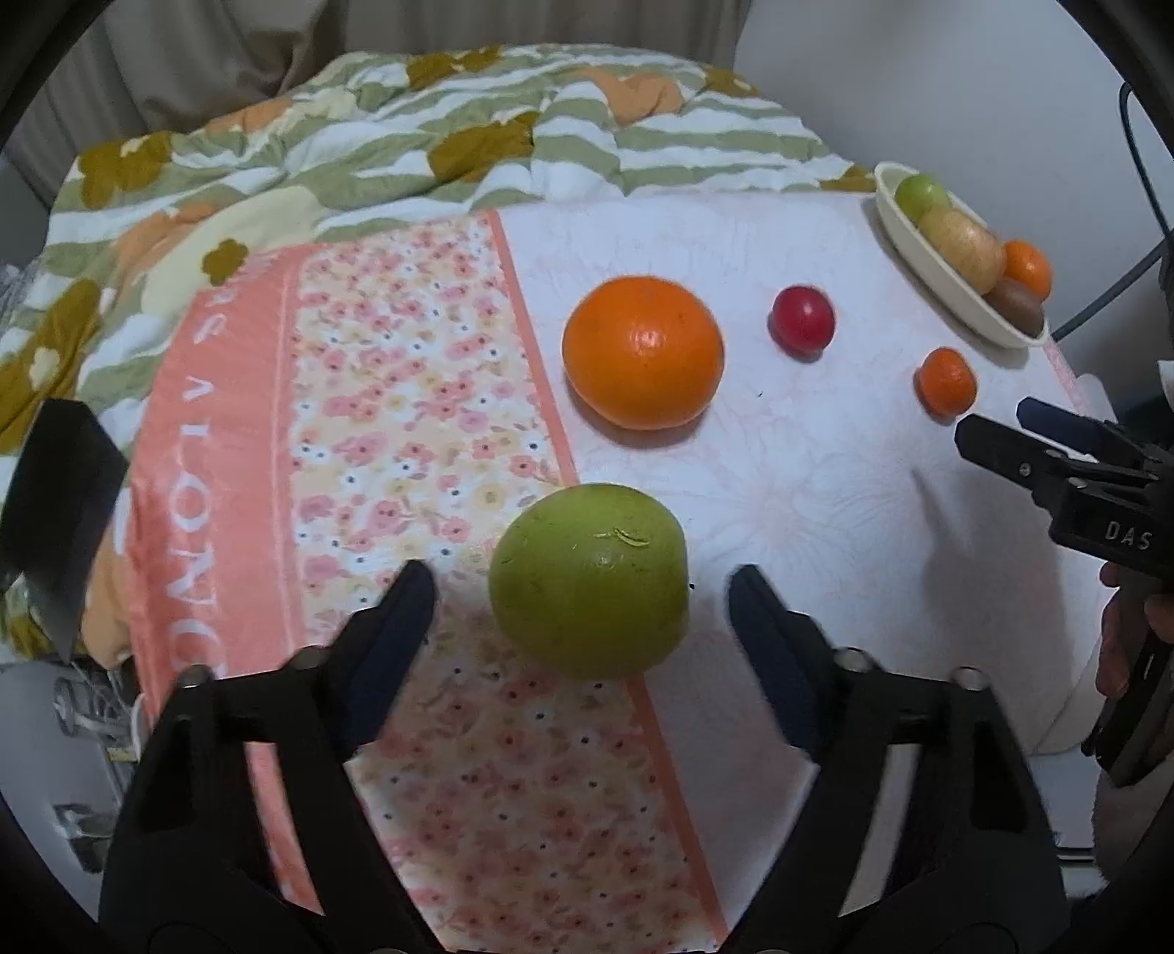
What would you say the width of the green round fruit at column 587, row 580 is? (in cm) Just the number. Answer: 5.0
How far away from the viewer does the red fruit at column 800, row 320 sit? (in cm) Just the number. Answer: 18.0
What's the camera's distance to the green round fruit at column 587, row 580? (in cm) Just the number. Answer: 9.9
